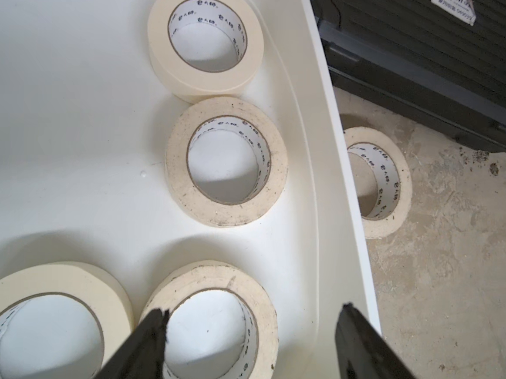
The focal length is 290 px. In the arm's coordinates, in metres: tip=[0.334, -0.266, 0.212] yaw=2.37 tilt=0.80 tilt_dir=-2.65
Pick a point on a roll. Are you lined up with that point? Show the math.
Roll: at (263, 338)
Spot straight below the gripper: (199, 281)
Offset right in the picture ≈ 0.057 m
Offset up in the picture ≈ -0.044 m
Picture right, in the arm's axes = (cos(yaw), sin(yaw)) = (cos(2.37), sin(2.37)) = (-0.717, 0.697)
Picture up, in the arm's axes = (-sin(yaw), cos(yaw)) = (-0.697, -0.717)
Move = offset right * picture right + offset up * picture up = 0.057 * (-0.717, 0.697) + (-0.044) * (-0.697, -0.717) = (-0.010, 0.071) m
Goal = tip + move = (0.334, -0.266) + (-0.010, 0.071) = (0.324, -0.195) m
Length of the move = sqrt((-0.010)^2 + 0.071^2) = 0.072 m
Lined up (within 0.02 m)? 0.072 >= 0.02, so no
